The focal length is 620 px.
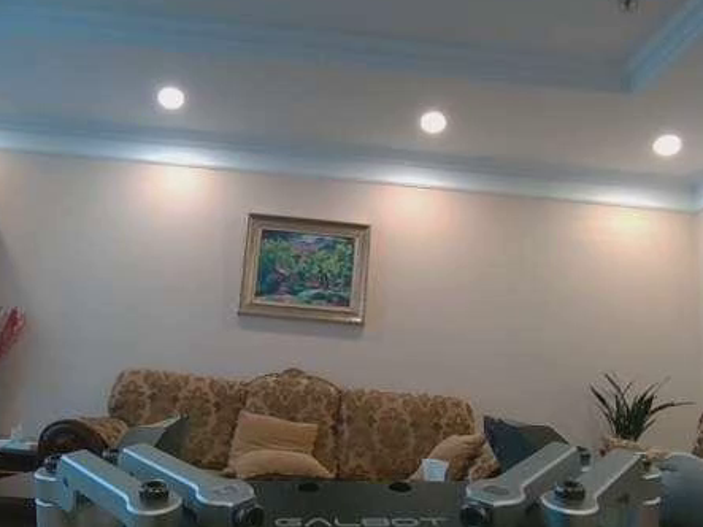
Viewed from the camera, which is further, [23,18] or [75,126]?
[75,126]

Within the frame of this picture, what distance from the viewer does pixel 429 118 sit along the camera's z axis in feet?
12.353

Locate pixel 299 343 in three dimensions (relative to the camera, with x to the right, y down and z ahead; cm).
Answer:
(-32.8, 50.1, 385.1)

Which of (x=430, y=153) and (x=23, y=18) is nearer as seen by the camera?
(x=23, y=18)

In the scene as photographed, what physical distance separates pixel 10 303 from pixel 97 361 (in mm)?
660

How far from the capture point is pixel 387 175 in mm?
4197

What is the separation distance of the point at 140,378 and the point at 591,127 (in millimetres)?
3012

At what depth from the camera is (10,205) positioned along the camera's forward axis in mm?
3842

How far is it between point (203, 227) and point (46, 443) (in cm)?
174.8

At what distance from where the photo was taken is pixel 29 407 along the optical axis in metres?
3.534

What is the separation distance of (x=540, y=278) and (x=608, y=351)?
2.062ft

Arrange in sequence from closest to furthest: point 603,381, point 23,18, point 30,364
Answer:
1. point 23,18
2. point 30,364
3. point 603,381

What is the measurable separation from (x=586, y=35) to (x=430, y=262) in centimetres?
159.0

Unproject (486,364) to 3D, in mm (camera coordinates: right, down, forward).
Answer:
(844, 637, 3954)

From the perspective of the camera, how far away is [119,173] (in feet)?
13.070

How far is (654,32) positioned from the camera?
3.089m

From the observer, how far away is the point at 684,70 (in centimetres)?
318.3

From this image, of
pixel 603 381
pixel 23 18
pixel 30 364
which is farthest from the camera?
pixel 603 381

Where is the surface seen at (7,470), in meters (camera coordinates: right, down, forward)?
(-1.576, 0.949, 2.696)

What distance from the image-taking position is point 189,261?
3.897 metres

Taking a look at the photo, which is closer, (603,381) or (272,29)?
(272,29)

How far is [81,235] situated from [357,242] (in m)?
1.765

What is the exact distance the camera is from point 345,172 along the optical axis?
4.165 meters
